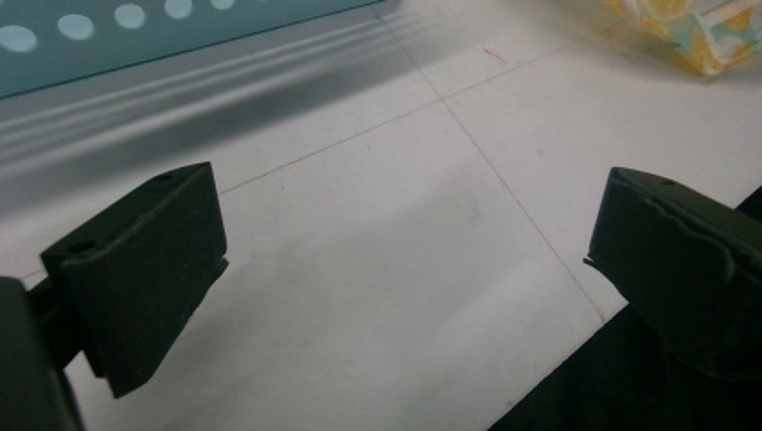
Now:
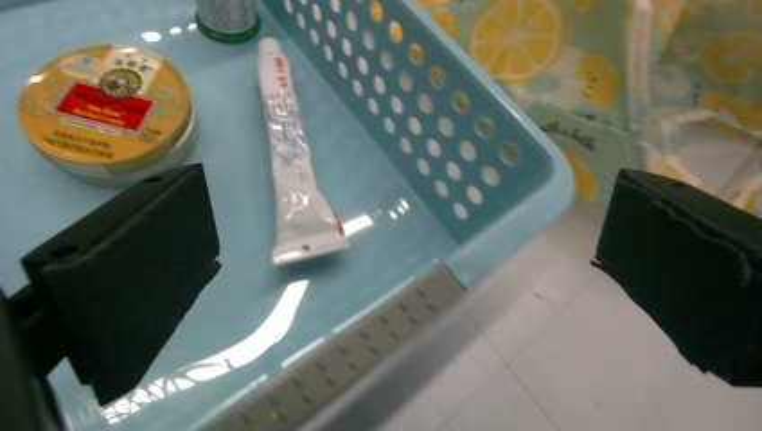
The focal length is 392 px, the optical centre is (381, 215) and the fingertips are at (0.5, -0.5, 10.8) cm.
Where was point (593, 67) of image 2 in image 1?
out of view
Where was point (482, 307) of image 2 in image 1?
[423, 49]
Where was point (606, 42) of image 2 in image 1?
out of view
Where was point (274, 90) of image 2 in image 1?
out of view
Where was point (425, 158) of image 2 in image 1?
out of view
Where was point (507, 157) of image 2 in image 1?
out of view
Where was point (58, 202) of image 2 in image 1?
out of view
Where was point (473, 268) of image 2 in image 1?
out of view
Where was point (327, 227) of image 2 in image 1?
out of view
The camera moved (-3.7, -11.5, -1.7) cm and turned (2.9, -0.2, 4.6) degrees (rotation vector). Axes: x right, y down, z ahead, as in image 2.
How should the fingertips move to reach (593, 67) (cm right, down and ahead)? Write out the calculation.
Match in image 1: out of view, so can't triangulate
Estimated depth ~ 19.9 cm
Right of the camera ~ 10.9 cm
Down from the camera ~ -7.6 cm
Offset = (right, down, depth) - fingertips = (10.9, -7.6, 19.9) - (0.5, -0.5, 10.8) = (10.4, -7.1, 9.1) cm
Between the fingers? no
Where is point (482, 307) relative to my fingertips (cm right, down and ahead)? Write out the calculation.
Match in image 1: (423, 49)
Lens distortion: small
Without the rotation = (423, 49) rotated by (-2.9, 0.2, -4.6) degrees = (411, 69)
Parallax in y = 69 - 307 = -238 px
Pixels from centre = 69 - 215 = -146 px
Depth = (focal length * move down - pixels from centre * move ahead) / parallax = (392 * (-11.5) - (-146) * (-1.7)) / (-238) = (-4508 - 248.2) / (-238) = -4756.2 / (-238) = 20.0 cm
Right of the camera = (x - centre x) * depth / focal length = (482 - 381) * 20.0 / 392 = 5.2 cm
Down from the camera = (y - centre y) * depth / focal length = (307 - 215) * 20.0 / 392 = 4.7 cm
Offset = (right, down, depth) - fingertips = (5.2, 4.7, 20.0) - (0.5, -0.5, 10.8) = (4.7, 5.2, 9.2) cm
Between the fingers? no
